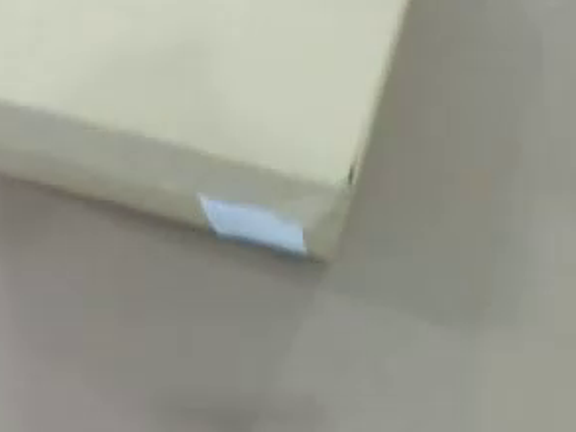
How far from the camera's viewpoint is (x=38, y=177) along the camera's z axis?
40.3cm

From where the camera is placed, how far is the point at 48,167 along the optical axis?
381 millimetres

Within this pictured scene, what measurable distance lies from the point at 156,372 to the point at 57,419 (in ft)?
0.21

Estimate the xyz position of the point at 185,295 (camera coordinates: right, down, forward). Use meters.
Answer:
(-0.057, 0.043, 0.395)

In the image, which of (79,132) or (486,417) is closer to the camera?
(79,132)

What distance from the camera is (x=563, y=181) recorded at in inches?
16.49

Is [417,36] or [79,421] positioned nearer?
[79,421]

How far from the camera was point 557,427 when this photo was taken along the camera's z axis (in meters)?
0.37

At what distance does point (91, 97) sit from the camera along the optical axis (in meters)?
0.30

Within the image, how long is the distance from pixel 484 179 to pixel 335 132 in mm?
156

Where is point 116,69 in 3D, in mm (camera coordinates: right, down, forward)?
(-75, -64, 303)

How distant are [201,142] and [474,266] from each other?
0.19 metres

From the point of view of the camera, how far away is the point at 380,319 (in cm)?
39.2

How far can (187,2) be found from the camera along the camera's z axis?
0.32 metres

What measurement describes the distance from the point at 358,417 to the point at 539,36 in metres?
0.28

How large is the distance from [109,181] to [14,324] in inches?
4.05

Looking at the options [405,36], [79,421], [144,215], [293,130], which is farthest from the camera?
[405,36]

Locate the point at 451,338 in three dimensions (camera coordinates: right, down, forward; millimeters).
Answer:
(91, 68, 388)

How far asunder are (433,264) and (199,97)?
0.577ft

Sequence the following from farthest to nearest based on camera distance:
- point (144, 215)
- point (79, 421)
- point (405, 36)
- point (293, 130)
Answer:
point (405, 36), point (144, 215), point (79, 421), point (293, 130)

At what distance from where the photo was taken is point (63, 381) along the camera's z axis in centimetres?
38.0

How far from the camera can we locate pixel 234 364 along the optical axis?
38.4 centimetres

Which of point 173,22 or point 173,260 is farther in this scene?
point 173,260
